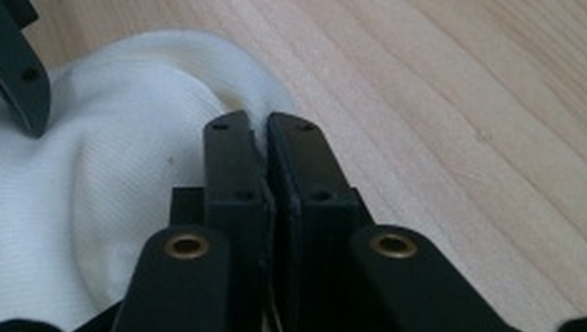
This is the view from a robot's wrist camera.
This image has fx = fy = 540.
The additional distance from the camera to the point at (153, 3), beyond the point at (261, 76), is 1.5in.
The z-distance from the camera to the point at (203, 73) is 3.8in.
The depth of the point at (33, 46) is 4.9in.
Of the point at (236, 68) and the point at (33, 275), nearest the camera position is the point at (33, 275).
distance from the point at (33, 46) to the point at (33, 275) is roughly 3.0in
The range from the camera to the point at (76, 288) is 2.9in.
